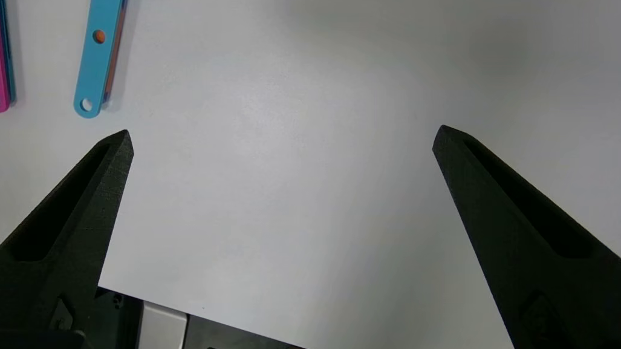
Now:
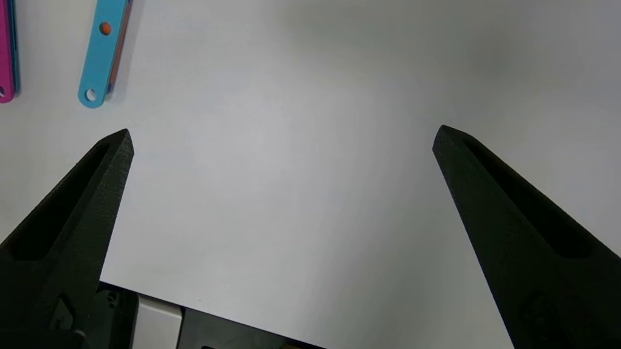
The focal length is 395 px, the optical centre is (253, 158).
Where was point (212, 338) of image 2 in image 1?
[217, 339]
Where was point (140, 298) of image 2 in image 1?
[144, 301]
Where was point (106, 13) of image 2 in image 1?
[99, 20]
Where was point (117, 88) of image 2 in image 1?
[113, 96]
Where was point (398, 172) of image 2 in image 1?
[404, 181]
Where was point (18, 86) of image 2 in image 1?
[13, 95]
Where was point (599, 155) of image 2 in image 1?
[619, 165]
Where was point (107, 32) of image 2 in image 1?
[101, 40]
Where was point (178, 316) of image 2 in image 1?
[182, 318]
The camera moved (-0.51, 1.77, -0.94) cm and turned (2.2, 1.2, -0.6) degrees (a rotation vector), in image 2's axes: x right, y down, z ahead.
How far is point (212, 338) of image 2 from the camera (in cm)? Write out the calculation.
Same point in image 1: (217, 339)
Lens distortion: small
With the camera's turn undone = (217, 339) rotated by (-2.2, -1.2, 0.6) degrees = (206, 358)
Shift in y = 358 - 338 = 20 px
Pixels from centre = 358 - 158 = 200 px
Depth = (focal length * move down - pixels from centre * move ahead) / shift = (395 * 1.77 - 200 * (-0.94)) / 20 = (699.15 - (-188)) / 20 = 887.15 / 20 = 44.4 cm
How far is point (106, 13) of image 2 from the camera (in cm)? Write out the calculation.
Same point in image 1: (99, 20)
Lens distortion: small
With the camera's turn undone = (99, 20) rotated by (-2.2, -1.2, 0.6) degrees = (93, 34)
Shift in y = 34 - 13 = 21 px
Pixels from centre = 34 - 158 = -124 px
Depth = (focal length * move down - pixels from centre * move ahead) / shift = (395 * 1.77 - (-124) * (-0.94)) / 21 = (699.15 - 116.56) / 21 = 582.59 / 21 = 27.7 cm
